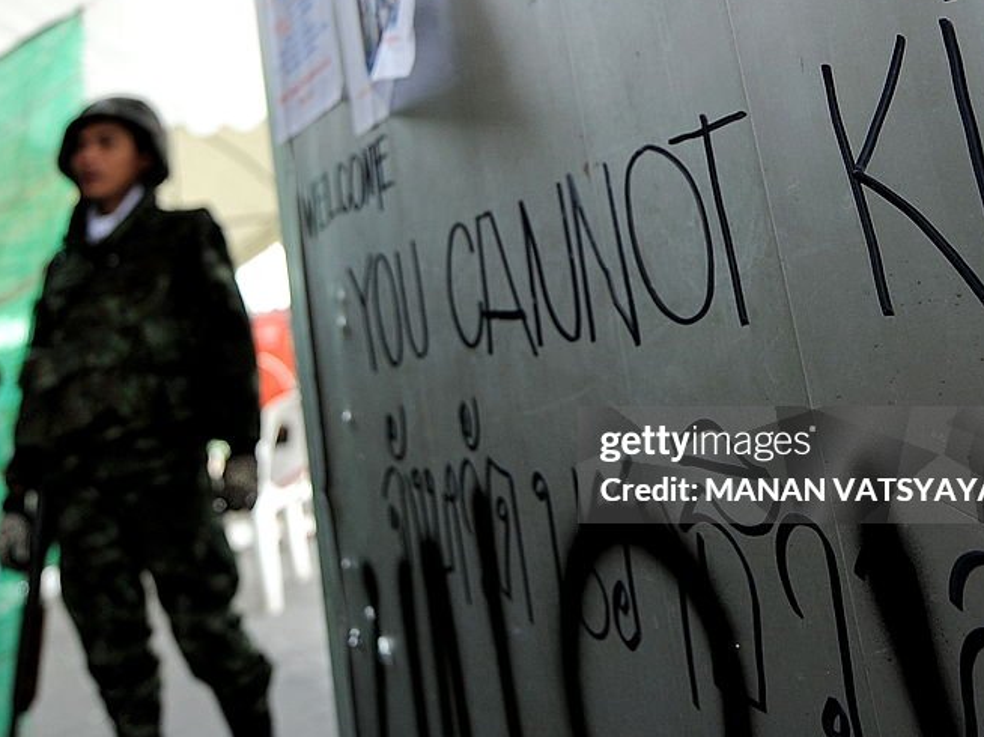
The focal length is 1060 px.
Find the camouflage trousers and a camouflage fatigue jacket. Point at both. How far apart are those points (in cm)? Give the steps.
Camouflage trousers: at (184, 593), depth ≈ 206.0 cm
Camouflage fatigue jacket: at (136, 348), depth ≈ 211.7 cm
Difference in the image plane ≈ 48.6 cm
Depth difference = 211.7 − 206.0 = 5.7 cm
Straight-line distance = √(difference in the image plane² + depth difference²) = √(48.6² + 5.7²) = 48.9 cm
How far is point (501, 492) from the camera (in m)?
1.352
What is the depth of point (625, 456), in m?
1.169
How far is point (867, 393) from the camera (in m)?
0.935
